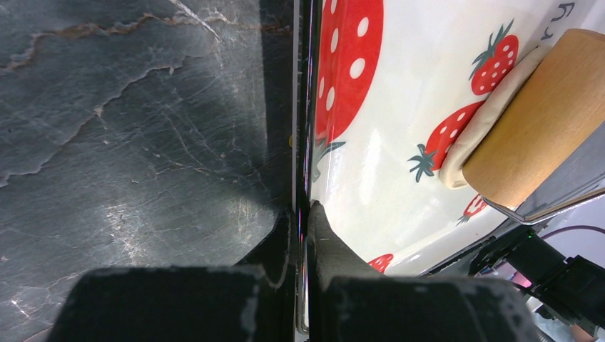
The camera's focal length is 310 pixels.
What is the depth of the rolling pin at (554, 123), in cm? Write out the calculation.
Real size ≈ 4.1 cm
Endpoints: (516, 94), (580, 143)
Size in pixels = √((580 - 516)² + (143 - 94)²) = 81 px
Depth = focal length × real size / size in pixels = 310 × 4.1 / 81 = 15.7 cm
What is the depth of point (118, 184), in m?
0.100
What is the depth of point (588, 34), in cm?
14.8
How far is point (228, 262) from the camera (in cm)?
15.6
